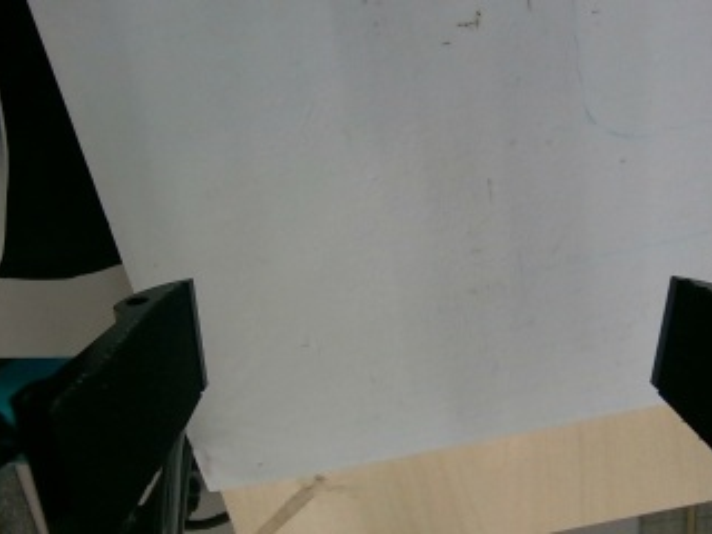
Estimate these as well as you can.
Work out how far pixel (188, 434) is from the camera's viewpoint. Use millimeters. About 346mm.
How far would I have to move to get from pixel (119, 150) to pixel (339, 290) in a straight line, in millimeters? Best guess: 157mm.
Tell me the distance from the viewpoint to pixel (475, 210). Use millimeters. Pixel (475, 210) sits about 301mm away.
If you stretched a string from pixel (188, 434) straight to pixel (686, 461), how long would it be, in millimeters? Straight line: 385mm.
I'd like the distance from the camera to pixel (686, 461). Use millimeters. The depth is 373mm.
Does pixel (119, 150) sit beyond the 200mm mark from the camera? yep
